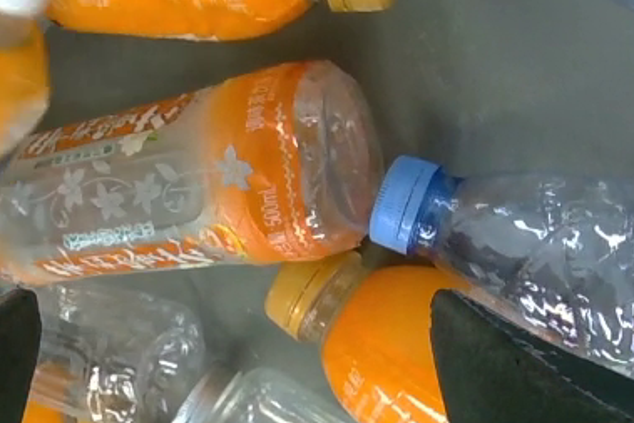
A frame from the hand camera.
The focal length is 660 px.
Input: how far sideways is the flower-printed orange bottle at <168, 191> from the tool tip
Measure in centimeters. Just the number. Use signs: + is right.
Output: -2.3
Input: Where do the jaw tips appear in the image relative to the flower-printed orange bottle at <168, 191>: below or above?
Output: below
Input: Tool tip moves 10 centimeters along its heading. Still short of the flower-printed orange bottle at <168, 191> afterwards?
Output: no
